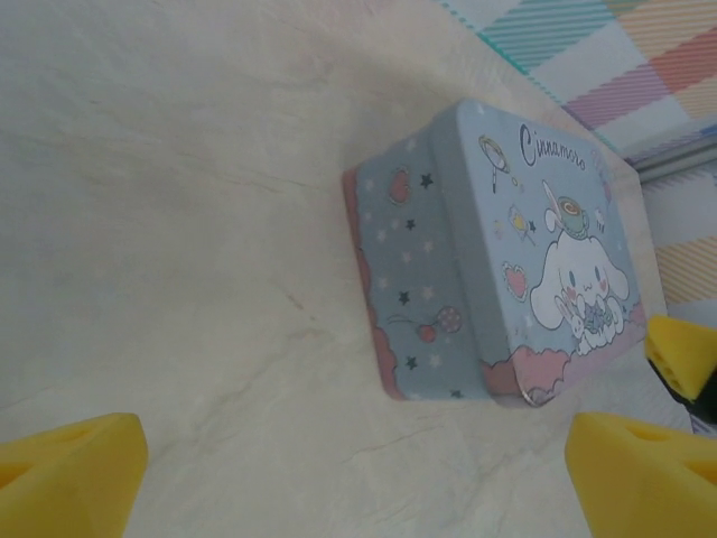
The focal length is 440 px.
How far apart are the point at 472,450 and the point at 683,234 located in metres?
0.590

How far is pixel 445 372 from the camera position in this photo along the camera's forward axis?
0.618 ft

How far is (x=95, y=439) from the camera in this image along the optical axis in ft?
0.255

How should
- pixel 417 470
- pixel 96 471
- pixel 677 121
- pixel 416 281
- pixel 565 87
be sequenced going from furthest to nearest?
pixel 677 121 > pixel 565 87 > pixel 417 470 > pixel 416 281 > pixel 96 471

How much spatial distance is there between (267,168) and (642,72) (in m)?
0.476

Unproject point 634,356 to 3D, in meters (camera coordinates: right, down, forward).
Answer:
(0.300, 0.092, 0.462)

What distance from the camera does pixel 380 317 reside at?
21.6cm

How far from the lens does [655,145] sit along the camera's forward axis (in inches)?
24.52

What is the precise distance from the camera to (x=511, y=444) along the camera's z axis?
11.05 inches

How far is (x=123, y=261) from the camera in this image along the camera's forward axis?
15.2 cm

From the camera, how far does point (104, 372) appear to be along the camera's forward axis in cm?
14.1

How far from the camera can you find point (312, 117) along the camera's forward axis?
8.95 inches

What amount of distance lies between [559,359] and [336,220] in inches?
4.76

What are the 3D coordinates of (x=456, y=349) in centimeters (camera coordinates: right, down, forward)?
(4.3, 3.3, 18.3)

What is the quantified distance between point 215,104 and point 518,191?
0.138 meters

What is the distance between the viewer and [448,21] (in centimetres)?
35.0

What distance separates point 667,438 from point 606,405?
37.1 cm

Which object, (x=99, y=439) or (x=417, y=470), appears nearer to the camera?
(x=99, y=439)

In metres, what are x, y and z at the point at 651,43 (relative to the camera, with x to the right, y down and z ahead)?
(0.297, -0.226, 0.432)

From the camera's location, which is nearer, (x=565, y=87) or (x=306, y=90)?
(x=306, y=90)

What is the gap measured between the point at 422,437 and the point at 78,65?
0.730ft

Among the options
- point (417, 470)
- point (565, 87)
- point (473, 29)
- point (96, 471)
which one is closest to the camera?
point (96, 471)
